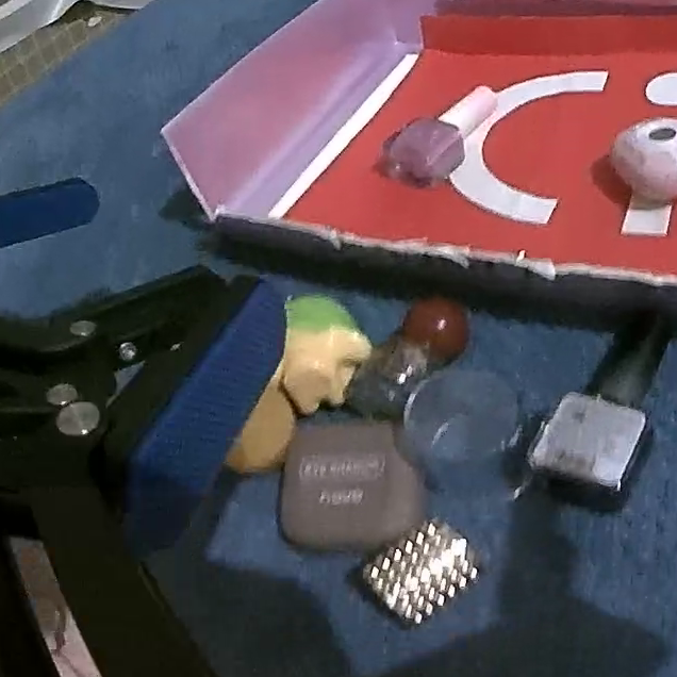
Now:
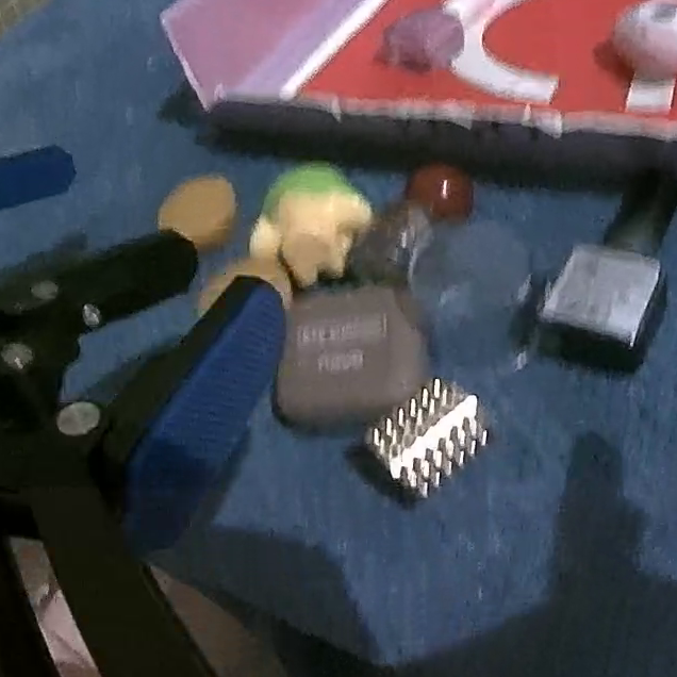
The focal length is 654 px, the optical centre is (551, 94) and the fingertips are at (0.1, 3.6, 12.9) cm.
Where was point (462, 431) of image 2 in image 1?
[453, 570]
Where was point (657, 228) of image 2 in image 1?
[647, 367]
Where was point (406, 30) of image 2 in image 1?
[405, 142]
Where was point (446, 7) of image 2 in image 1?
[447, 116]
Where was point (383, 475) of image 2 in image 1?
[381, 602]
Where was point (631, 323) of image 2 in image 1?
[616, 470]
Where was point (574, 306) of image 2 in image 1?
[561, 455]
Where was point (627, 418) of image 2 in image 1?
[610, 556]
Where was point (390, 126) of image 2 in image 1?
[386, 256]
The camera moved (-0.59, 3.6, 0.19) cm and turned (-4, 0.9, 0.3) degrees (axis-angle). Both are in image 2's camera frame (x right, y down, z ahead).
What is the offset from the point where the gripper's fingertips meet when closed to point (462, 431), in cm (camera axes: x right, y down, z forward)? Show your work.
Match in image 1: (453, 570)
Lens distortion: too large to triangulate
Depth by eye ≈ 15.6 cm
Right of the camera ≈ -2.3 cm
Down from the camera ≈ 9.0 cm
From the fingertips = (right, down, depth) − fingertips = (-2.3, 9.0, 15.6) − (0.1, 3.6, 12.9) = (-2.4, 5.4, 2.7) cm
If I closed now, would that point be between the fingertips? no
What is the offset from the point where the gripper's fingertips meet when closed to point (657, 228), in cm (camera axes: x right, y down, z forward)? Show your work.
Match in image 1: (647, 367)
Lens distortion: too large to triangulate
Depth by eye ≈ 22.0 cm
Right of the camera ≈ 3.7 cm
Down from the camera ≈ 4.6 cm
From the fingertips = (right, down, depth) − fingertips = (3.7, 4.6, 22.0) − (0.1, 3.6, 12.9) = (3.6, 1.0, 9.1) cm
If I closed now, would that point be between the fingertips? no
